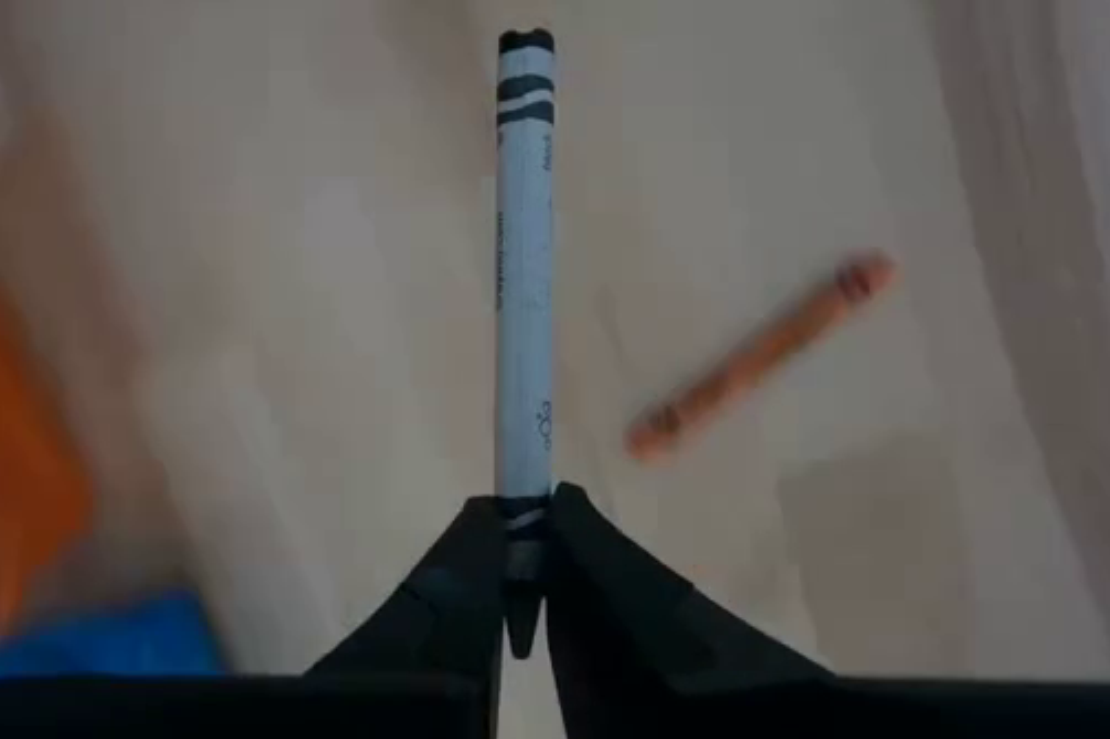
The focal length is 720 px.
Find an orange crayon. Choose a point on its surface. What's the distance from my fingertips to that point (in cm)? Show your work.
Where the fingertips would meet: pixel (519, 523), depth ≈ 10.9 cm
Orange crayon: pixel (678, 418), depth ≈ 20.7 cm
Ahead = object depth - fingertip depth = 20.7 - 10.9 = 9.8 cm
Right of the fingertips ≈ 5.5 cm
Down from the fingertips ≈ -1.4 cm
Distance = √(ahead² + right² + down²) = √(9.8² + 5.5² + (-1.4)²) = 11.3 cm
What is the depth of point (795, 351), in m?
0.200
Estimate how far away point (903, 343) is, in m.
0.196
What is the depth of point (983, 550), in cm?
20.3
